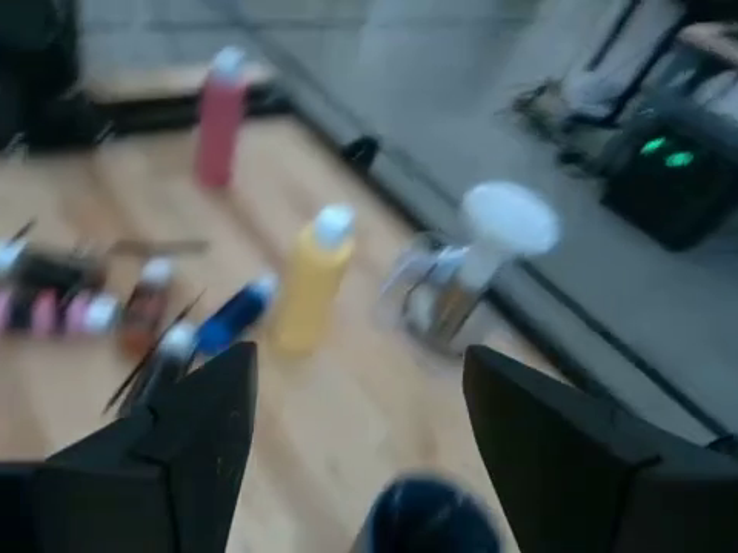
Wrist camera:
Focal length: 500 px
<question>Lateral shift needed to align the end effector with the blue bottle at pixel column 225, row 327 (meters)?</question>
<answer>My estimate is 0.10 meters left.</answer>
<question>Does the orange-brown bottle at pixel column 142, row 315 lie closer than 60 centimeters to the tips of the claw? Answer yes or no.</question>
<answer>Yes.</answer>
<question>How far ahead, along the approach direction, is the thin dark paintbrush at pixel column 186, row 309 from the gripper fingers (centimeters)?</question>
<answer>37 centimeters.</answer>
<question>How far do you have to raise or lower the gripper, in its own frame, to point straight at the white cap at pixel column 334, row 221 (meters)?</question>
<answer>Shift 0.04 meters down.</answer>
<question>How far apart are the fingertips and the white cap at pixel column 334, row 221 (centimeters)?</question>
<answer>30 centimeters from the fingertips.</answer>
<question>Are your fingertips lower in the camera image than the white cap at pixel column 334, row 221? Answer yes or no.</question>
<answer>Yes.</answer>
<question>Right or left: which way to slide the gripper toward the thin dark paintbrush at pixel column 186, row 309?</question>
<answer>Should be left.</answer>
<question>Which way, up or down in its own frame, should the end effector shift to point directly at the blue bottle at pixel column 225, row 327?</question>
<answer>Shift down.</answer>
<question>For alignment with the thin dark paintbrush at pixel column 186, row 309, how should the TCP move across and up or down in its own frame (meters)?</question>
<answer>Shift 0.14 meters left and 0.15 meters down.</answer>
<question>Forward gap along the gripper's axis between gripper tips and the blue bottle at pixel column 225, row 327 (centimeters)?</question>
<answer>33 centimeters from the fingertips.</answer>
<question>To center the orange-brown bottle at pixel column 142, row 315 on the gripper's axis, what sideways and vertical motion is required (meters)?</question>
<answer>Go 0.17 meters left and 0.14 meters down.</answer>
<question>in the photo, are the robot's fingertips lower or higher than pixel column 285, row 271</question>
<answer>The robot's fingertips are lower in the photo.</answer>
